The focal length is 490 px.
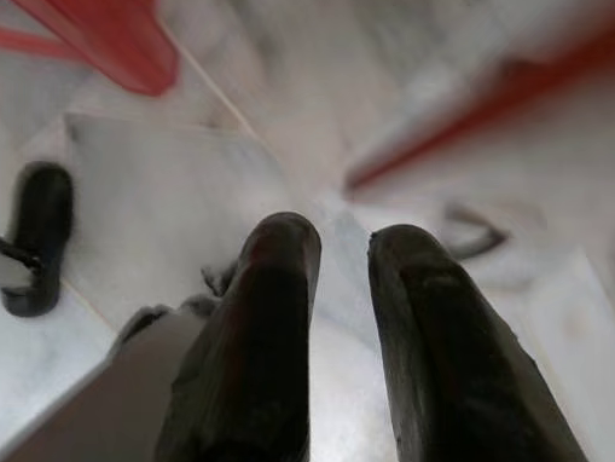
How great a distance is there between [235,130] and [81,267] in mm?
269

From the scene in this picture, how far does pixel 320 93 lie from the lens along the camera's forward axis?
2.070ft

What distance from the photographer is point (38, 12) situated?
40.8 cm

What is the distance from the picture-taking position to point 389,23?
626mm

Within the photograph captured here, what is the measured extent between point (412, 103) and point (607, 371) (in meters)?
0.468

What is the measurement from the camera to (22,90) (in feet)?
2.027

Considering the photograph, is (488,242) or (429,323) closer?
(429,323)

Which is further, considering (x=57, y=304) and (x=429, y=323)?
(x=57, y=304)

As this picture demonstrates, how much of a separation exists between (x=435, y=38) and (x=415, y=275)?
63.3cm

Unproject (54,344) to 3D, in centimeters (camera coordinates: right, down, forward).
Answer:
(-33.3, 14.8, 65.2)

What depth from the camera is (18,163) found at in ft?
2.060

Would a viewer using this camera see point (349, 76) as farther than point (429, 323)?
Yes

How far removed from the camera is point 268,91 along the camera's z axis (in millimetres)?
629

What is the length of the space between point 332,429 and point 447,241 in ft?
0.992

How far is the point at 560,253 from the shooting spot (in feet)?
2.197

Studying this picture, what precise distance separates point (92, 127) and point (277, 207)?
10.14 inches

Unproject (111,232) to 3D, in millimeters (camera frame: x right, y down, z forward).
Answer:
(-256, 1, 641)

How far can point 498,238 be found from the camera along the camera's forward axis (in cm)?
65.8

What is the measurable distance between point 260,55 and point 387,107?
0.178m

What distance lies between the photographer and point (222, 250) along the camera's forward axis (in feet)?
2.129

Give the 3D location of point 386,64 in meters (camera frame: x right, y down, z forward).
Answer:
(0.102, -0.218, 0.630)
